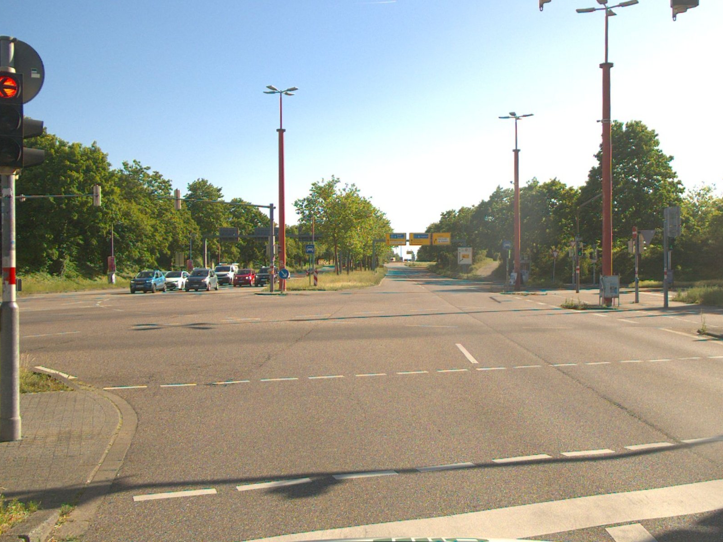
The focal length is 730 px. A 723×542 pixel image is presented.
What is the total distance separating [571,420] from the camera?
7.61 meters

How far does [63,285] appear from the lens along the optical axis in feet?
201

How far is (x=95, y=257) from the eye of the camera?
3182 inches

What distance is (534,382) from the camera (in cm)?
1024

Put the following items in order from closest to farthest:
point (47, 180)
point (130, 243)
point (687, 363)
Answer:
1. point (687, 363)
2. point (47, 180)
3. point (130, 243)

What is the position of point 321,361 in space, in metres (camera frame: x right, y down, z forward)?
(-0.68, 1.46, 12.47)

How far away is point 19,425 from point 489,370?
22.6ft

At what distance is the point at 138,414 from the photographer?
8.16 metres

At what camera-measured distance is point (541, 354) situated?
13.5 meters

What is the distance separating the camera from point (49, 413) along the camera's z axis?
8.21 metres

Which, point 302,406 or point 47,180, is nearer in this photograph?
point 302,406

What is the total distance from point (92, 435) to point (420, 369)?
5690 mm

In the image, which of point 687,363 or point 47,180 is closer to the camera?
point 687,363

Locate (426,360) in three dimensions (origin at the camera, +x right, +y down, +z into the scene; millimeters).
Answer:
(1129, 1465, 12541)

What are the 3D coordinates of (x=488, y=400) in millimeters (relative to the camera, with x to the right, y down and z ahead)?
(1539, 1505, 8816)

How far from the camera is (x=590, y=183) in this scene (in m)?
69.4

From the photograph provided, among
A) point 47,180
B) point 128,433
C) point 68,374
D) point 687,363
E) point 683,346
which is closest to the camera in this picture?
point 128,433

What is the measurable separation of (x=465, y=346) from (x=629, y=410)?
6.63 metres

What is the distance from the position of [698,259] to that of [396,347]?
5996 cm

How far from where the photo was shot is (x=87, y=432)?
23.3 feet

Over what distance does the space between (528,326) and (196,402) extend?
12533 mm

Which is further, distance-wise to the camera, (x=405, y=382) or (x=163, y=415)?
(x=405, y=382)

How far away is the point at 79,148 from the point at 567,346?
191 ft
